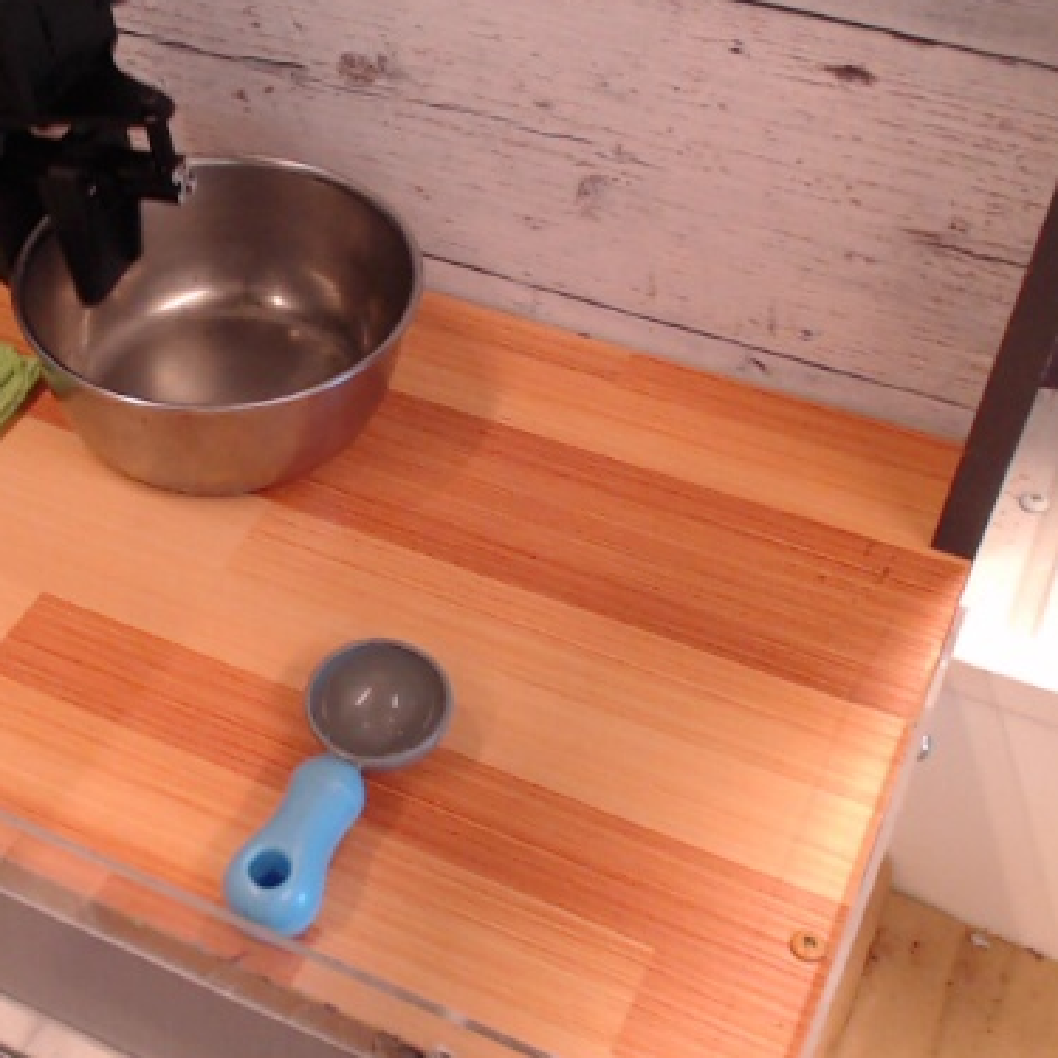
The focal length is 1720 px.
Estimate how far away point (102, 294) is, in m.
0.504
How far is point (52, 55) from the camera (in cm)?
46.8
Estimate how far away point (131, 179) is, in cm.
47.3
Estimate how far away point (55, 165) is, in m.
0.473
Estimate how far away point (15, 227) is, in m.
0.518
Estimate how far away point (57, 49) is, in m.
0.470
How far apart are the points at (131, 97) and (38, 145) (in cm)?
3.9
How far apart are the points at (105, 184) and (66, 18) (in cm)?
4.6
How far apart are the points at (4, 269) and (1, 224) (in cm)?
1.4
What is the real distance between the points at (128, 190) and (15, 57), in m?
0.047
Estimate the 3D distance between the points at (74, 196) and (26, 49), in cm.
4.1
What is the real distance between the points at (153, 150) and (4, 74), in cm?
4.4
